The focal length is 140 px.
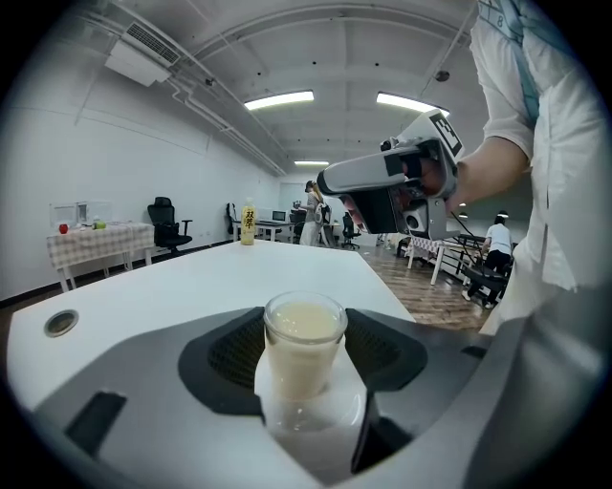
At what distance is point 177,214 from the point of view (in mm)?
2213

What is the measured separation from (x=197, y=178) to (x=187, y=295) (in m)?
3.421

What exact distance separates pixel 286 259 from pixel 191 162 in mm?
3313

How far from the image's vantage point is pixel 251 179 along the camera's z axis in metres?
4.405

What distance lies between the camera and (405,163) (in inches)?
4.73

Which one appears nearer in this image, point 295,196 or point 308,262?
point 308,262

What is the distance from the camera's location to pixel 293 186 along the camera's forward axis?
5.733m

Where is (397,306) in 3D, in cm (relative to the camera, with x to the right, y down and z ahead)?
(18.6, 13.0, 25.3)

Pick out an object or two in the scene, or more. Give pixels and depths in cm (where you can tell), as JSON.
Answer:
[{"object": "white dish", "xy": [319, 418]}, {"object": "desk", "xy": [181, 286], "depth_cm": 23.7}]

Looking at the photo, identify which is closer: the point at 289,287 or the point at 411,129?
the point at 411,129

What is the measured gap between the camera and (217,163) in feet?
9.592

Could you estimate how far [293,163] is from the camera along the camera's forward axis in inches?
220.22

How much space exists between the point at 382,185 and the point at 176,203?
10.888 ft

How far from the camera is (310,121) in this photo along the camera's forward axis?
3.374 m

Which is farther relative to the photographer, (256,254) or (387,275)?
(387,275)

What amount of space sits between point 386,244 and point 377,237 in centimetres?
60.6

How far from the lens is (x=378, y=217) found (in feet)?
0.588

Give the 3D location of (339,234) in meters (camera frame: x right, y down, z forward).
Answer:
(1.331, -0.324, 5.572)
